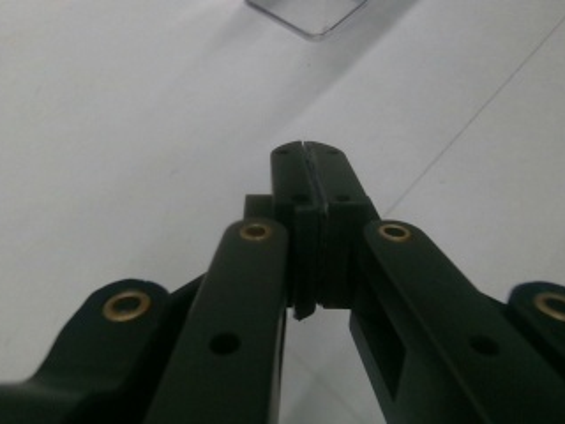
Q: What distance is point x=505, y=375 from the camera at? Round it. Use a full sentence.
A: Looking through the camera, point x=505, y=375 is about 5cm away.
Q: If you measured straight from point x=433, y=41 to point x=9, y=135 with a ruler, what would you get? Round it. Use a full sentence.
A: Going straight from point x=433, y=41 to point x=9, y=135 covers 22cm.
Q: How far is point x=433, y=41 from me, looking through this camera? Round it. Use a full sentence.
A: In camera coordinates, point x=433, y=41 has a depth of 20cm.
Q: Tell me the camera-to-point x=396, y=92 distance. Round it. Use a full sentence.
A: The distance from the camera to point x=396, y=92 is 18cm.
